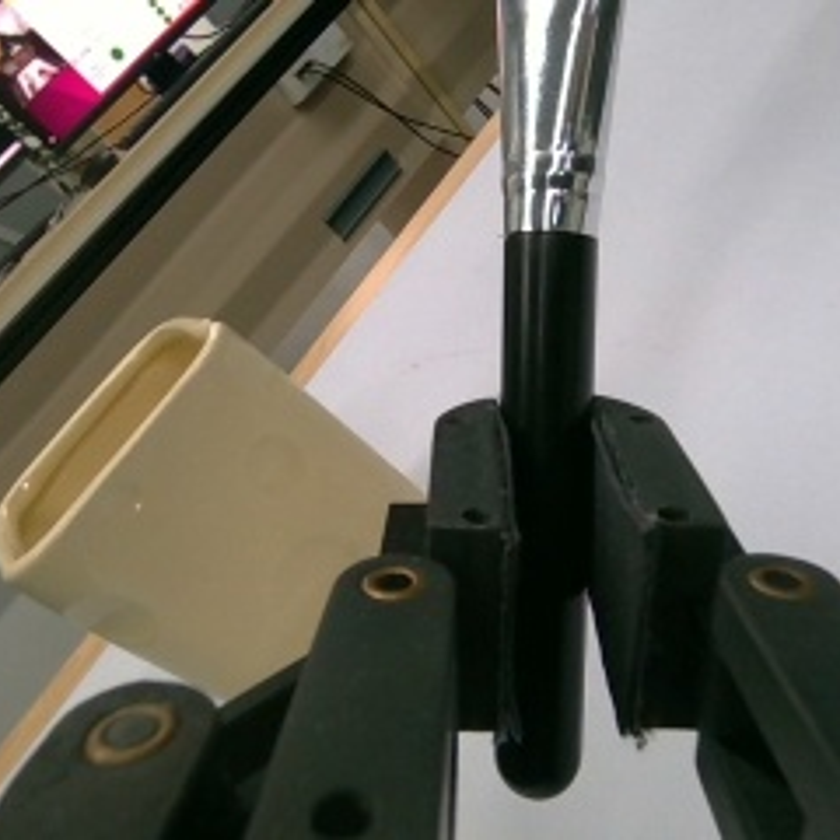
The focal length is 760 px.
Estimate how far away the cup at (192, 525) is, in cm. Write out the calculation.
Actual size ≈ 7.7 cm
Edges: (106, 634), (299, 393)
Apparent size = √((299 - 106)² + (634 - 393)²) = 309 px
Distance from the camera = focal length · actual size / apparent size = 760 · 7.7 / 309 = 18.9 cm
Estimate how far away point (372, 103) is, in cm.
157.8
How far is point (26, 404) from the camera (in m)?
1.29
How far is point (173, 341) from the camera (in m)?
0.24
